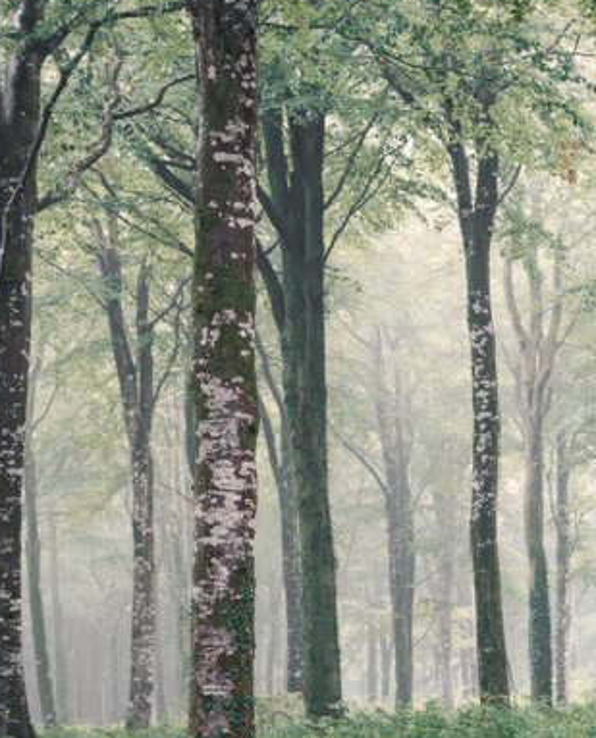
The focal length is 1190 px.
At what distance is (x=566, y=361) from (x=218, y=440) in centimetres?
2862

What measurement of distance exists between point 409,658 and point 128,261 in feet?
53.3

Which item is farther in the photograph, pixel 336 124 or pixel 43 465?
pixel 43 465

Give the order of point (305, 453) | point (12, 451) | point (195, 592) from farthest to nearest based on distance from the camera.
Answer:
point (305, 453), point (12, 451), point (195, 592)

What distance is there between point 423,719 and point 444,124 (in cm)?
779

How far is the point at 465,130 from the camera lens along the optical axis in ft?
53.3

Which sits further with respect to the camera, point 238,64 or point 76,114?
point 76,114

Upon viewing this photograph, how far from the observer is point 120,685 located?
63.9 metres

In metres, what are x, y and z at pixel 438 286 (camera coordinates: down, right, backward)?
(-2.67, 4.53, -38.37)

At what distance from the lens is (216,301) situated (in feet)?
28.4

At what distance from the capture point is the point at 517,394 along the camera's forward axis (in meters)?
34.7

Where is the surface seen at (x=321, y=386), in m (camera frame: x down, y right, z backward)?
(0.26, 0.34, -17.67)

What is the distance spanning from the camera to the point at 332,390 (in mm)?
34193

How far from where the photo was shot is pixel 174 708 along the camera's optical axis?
152 ft

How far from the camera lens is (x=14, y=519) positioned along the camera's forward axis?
43.8ft

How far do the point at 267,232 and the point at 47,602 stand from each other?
4201cm

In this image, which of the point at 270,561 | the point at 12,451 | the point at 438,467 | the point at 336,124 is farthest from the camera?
the point at 270,561

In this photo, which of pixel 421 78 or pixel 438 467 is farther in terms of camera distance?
pixel 438 467

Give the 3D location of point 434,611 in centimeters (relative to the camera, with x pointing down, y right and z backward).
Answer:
(774, 436, -3814)

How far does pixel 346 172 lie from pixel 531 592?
1166cm

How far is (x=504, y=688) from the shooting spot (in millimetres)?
17520

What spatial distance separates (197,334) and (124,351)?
15.5 m

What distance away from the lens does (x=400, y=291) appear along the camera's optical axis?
38.1 meters
